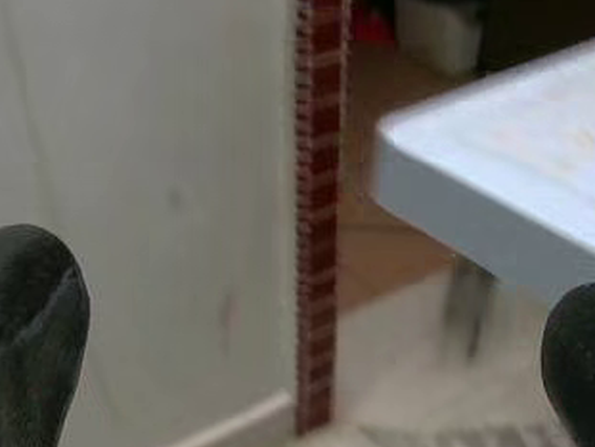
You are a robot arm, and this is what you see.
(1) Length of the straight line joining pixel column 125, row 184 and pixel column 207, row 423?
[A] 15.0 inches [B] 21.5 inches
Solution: [A] 15.0 inches
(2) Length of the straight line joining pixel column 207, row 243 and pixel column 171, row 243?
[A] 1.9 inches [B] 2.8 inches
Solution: [A] 1.9 inches
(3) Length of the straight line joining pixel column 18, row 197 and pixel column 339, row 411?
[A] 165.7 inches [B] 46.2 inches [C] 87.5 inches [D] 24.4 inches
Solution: [D] 24.4 inches
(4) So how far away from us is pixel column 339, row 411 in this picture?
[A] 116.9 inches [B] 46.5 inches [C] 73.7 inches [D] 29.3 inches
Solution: [B] 46.5 inches
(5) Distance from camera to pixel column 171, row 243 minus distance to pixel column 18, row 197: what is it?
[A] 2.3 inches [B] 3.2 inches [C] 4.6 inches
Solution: [C] 4.6 inches
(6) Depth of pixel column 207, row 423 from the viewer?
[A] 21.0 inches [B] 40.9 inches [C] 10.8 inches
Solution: [B] 40.9 inches
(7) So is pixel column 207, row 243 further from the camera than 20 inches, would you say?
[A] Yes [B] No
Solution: [A] Yes
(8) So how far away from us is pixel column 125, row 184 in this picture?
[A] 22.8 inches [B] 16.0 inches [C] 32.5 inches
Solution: [C] 32.5 inches
